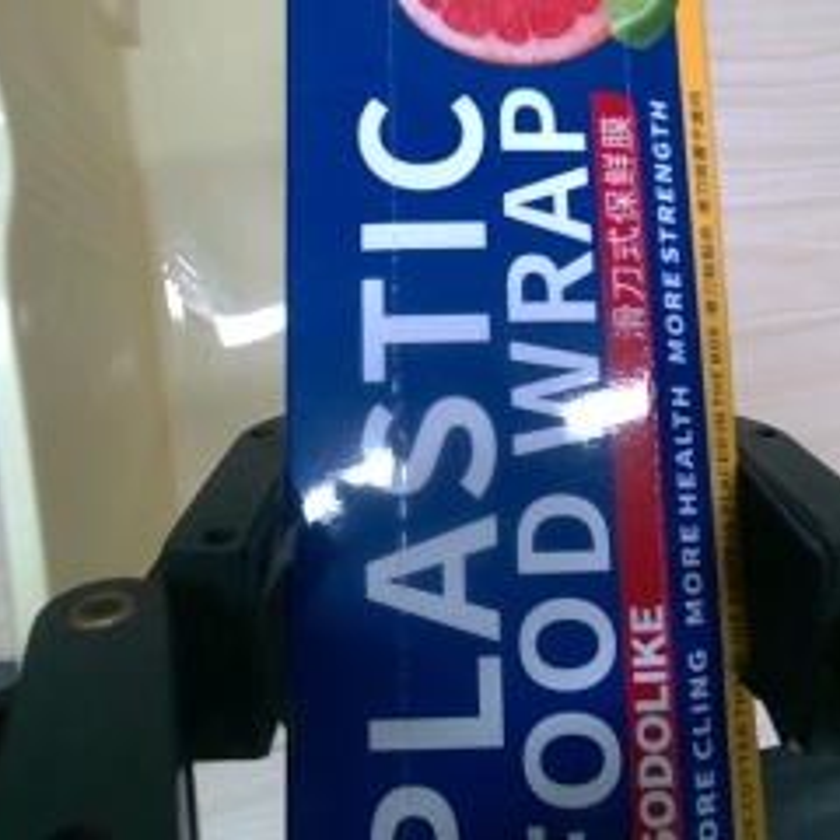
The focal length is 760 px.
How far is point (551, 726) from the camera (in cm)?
8.2
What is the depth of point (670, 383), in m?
0.089
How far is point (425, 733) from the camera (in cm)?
8.2
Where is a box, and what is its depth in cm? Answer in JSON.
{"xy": [523, 708], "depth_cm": 8.2}
